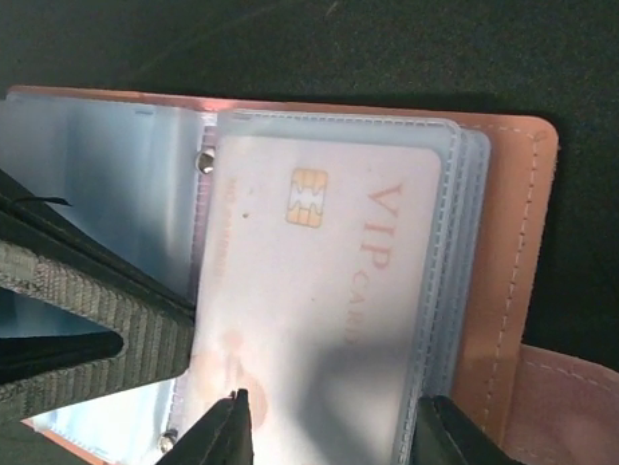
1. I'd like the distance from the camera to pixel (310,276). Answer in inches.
4.2 in.
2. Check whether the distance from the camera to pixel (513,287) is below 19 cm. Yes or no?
Yes.
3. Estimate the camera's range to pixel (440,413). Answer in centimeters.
8.3 cm.
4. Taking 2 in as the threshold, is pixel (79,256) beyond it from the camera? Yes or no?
Yes.
